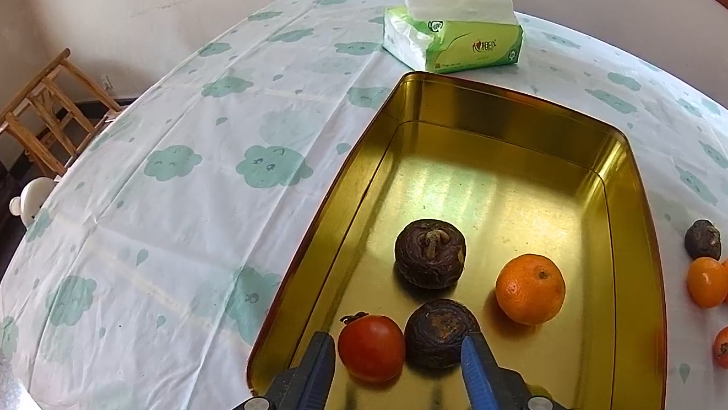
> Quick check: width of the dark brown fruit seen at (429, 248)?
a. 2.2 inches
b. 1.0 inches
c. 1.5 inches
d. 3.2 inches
c.
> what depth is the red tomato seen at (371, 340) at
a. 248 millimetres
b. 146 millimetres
b.
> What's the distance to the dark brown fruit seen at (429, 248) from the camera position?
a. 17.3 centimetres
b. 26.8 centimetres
a.
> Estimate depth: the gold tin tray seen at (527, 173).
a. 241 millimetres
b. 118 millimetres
a.
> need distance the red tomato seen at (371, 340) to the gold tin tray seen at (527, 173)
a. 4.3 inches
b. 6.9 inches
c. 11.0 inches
b.
